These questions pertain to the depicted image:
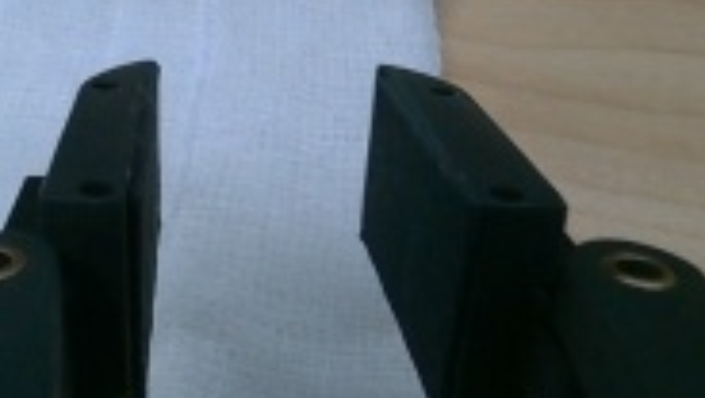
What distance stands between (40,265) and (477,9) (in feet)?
0.464

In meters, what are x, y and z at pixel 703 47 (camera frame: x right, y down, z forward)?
(0.071, -0.032, 0.186)

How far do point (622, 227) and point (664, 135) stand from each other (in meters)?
0.024

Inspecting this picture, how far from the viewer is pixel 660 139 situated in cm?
17.2

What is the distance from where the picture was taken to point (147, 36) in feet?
0.567

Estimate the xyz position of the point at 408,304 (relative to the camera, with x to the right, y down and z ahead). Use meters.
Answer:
(0.005, 0.011, 0.090)

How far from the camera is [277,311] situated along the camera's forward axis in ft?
0.474

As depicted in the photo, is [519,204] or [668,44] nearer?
[519,204]

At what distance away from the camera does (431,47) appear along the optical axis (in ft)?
0.584

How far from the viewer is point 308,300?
0.146 metres

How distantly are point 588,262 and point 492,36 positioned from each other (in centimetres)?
11.7

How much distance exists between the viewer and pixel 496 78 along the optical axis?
0.178 m

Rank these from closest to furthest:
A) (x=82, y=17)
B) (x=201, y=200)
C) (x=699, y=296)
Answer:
(x=699, y=296) → (x=201, y=200) → (x=82, y=17)

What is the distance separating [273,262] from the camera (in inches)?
5.87

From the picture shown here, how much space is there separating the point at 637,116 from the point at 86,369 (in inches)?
5.16

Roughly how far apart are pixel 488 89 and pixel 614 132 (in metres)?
0.025

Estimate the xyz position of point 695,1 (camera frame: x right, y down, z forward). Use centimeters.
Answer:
(7.4, -4.4, 19.4)

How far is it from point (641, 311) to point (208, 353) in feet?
0.278

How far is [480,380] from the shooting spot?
80mm

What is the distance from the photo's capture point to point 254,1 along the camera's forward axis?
0.597ft

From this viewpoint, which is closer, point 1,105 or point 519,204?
point 519,204

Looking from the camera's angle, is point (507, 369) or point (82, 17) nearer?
point (507, 369)

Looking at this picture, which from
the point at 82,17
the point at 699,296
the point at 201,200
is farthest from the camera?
the point at 82,17
